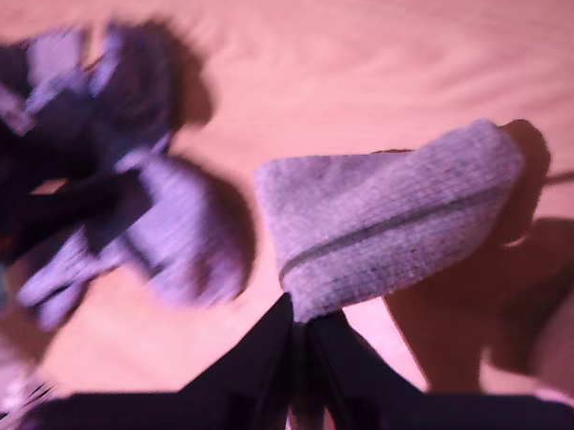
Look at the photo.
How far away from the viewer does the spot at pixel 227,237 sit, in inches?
9.9
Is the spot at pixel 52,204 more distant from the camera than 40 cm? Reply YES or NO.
NO
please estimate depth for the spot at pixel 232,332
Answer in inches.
10.0
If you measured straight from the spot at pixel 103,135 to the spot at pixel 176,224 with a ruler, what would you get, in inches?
3.8
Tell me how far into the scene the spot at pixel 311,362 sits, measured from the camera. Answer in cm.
10.8
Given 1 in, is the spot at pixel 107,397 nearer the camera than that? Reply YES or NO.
NO
